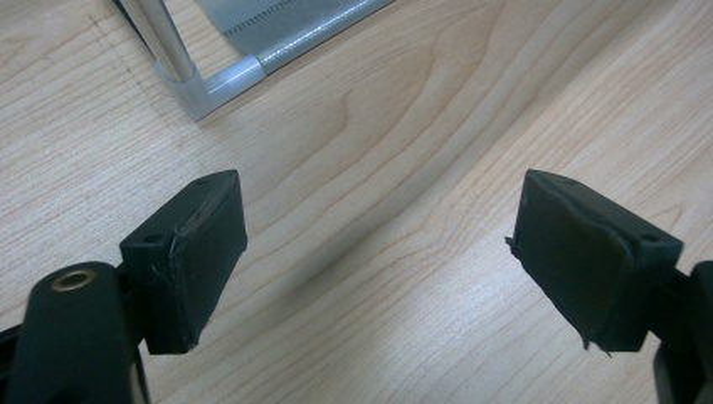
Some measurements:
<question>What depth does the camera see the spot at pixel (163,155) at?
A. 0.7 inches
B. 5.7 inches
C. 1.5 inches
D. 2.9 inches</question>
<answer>B. 5.7 inches</answer>
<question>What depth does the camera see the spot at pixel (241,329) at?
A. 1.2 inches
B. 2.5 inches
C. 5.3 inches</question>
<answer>C. 5.3 inches</answer>
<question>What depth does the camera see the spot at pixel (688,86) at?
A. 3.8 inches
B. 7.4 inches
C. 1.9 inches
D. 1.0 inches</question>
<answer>B. 7.4 inches</answer>
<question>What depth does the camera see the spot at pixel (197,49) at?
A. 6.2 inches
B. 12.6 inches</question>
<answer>A. 6.2 inches</answer>
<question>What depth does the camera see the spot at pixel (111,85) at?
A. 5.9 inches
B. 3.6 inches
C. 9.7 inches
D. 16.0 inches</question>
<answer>A. 5.9 inches</answer>
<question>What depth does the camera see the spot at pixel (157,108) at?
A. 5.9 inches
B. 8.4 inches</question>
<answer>A. 5.9 inches</answer>
